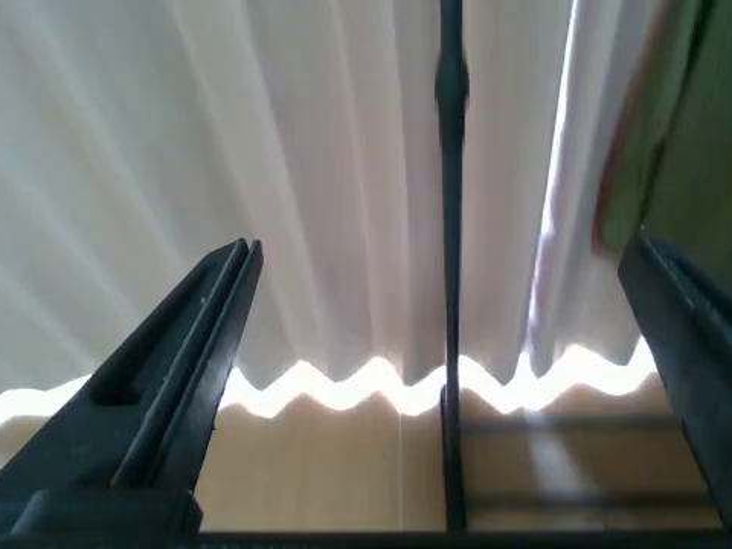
Q1. Could you estimate how far the spot at pixel (630, 510) is from the camera?
A1. Approximately 92.4 centimeters.

Q2. What's the z-distance of the spot at pixel (330, 162) from the camera?
A2. Approximately 78.5 centimeters.

Q3. Is the spot at pixel (99, 328) farther from the camera than the spot at pixel (651, 496)? Answer yes or no.
A3. Yes.

Q4. Let me know how far beyond the spot at pixel (526, 316) the spot at pixel (256, 476) sits along the viewing direction.
A4. Approximately 15.8 centimeters.

Q5. What's the camera's distance to the spot at pixel (166, 122)?
A5. Approximately 74.8 centimeters.

